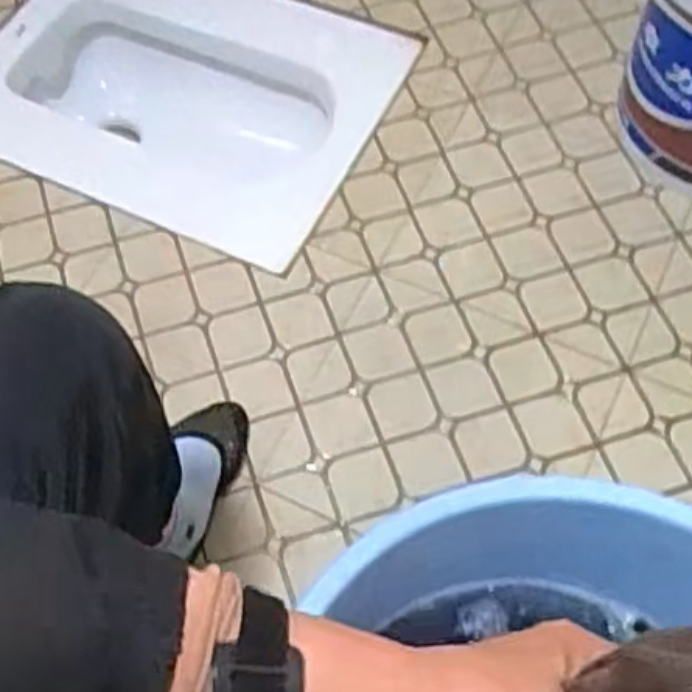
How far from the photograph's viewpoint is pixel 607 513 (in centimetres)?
59.3

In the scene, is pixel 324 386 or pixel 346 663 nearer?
pixel 346 663

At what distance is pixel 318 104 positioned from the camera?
1.335 metres

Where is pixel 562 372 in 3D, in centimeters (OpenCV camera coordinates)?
(23.5, 2.9, 106.2)

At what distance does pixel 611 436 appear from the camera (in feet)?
3.363

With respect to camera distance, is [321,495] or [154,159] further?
[154,159]

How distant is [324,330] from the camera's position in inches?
42.61

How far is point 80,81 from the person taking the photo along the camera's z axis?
4.641ft

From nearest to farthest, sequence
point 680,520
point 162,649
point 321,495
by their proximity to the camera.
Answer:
point 162,649, point 680,520, point 321,495

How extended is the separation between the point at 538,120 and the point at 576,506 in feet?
2.516

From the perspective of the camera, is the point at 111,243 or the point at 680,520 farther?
the point at 111,243

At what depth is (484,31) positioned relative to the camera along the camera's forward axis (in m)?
1.331

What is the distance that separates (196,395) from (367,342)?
0.668 feet

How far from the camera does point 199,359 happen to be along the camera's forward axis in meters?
1.056

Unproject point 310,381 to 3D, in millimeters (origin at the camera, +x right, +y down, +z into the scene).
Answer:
(-42, 40, 1054)

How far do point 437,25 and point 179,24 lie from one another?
0.384 m

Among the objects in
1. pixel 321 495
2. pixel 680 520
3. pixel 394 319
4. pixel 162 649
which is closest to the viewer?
pixel 162 649

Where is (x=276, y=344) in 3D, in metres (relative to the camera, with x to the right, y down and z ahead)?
(-0.082, -0.002, 1.069)

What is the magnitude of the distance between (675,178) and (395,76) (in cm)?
38.6

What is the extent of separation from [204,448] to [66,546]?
23.64 inches

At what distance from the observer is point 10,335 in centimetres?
51.6

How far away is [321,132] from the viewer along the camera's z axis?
4.331 ft

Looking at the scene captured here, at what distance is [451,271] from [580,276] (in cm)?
14.8
